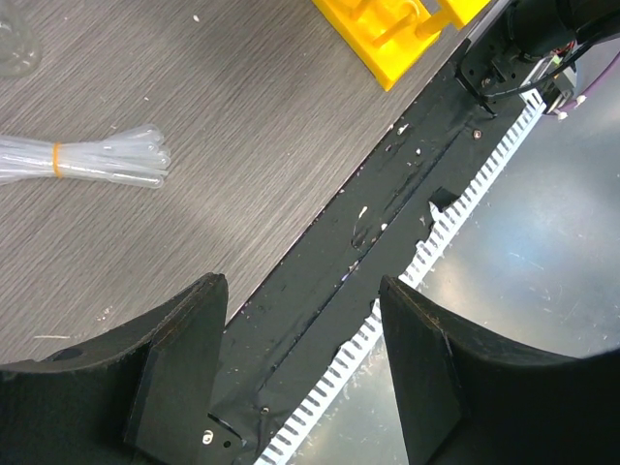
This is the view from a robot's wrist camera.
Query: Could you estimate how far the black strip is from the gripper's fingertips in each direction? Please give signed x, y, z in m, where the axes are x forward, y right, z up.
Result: (0.199, -0.024, -0.081)
